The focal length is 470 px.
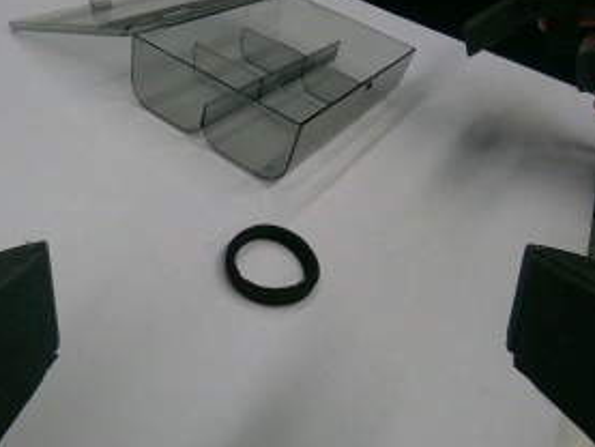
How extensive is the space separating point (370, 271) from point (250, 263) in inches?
2.53

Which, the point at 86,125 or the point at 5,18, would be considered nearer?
the point at 86,125

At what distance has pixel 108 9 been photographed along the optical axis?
1.271 feet

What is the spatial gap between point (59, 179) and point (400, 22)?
0.446 m

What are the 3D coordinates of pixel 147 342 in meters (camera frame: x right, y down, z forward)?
(-0.061, 0.048, 0.182)

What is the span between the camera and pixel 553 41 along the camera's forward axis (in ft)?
1.143

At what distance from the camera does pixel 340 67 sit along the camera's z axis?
40.8cm

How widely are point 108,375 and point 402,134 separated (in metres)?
0.274

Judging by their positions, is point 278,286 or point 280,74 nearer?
point 278,286

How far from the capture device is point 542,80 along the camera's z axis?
20.49 inches

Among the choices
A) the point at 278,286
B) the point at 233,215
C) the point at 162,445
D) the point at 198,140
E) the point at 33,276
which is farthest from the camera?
the point at 198,140

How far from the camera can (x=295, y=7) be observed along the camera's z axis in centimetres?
39.9

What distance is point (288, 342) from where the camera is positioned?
0.203 m

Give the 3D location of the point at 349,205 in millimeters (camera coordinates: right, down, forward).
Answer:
(30, -11, 284)

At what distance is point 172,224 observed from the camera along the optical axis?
0.761ft

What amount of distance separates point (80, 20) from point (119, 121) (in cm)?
14.5

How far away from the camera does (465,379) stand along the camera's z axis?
0.217m

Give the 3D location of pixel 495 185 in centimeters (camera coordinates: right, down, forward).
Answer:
(13.7, -2.6, 34.5)

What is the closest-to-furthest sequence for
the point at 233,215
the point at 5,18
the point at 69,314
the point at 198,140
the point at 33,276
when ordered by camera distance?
the point at 33,276, the point at 69,314, the point at 233,215, the point at 198,140, the point at 5,18

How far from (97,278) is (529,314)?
0.172m

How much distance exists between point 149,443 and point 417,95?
357 millimetres

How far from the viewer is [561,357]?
0.075m

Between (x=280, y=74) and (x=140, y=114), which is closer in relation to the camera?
(x=140, y=114)
